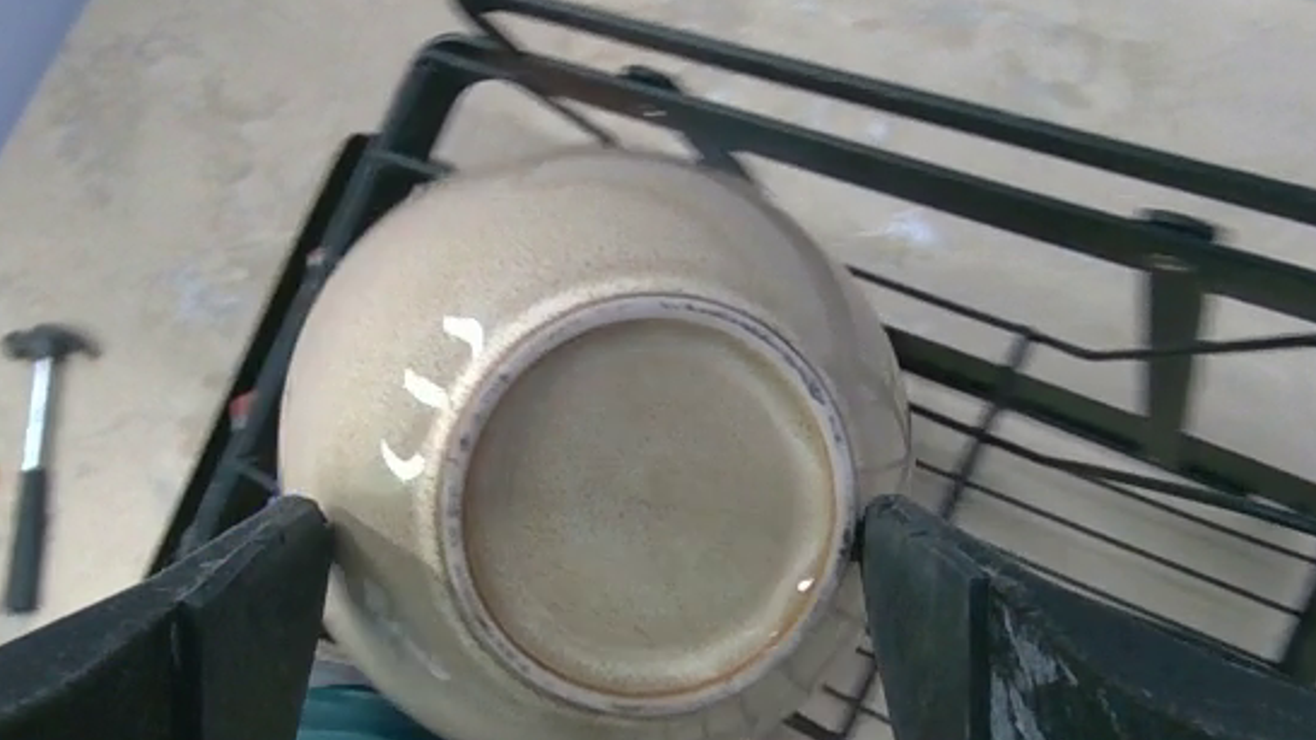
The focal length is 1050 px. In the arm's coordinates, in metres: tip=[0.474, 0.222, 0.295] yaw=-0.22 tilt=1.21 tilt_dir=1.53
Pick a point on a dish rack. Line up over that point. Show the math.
Dish rack: at (1011, 124)
Going straight down, the gripper lands at: (593, 514)
Error right in the picture ≈ 0.061 m
Error up in the picture ≈ 0.048 m
Picture right, in the arm's axes = (cos(yaw), sin(yaw)) = (cos(-0.22), sin(-0.22)) = (0.976, -0.218)
Picture up, in the arm's axes = (-sin(yaw), cos(yaw)) = (0.218, 0.976)
Move = error right * picture right + error up * picture up = 0.061 * (0.976, -0.218) + 0.048 * (0.218, 0.976) = (0.070, 0.034) m
Target = tip + move = (0.474, 0.222) + (0.070, 0.034) = (0.544, 0.256) m
Length of the move = sqrt(0.070^2 + 0.034^2) = 0.078 m
Lined up before moving (within 0.02 m)? 0.078 >= 0.02, so no
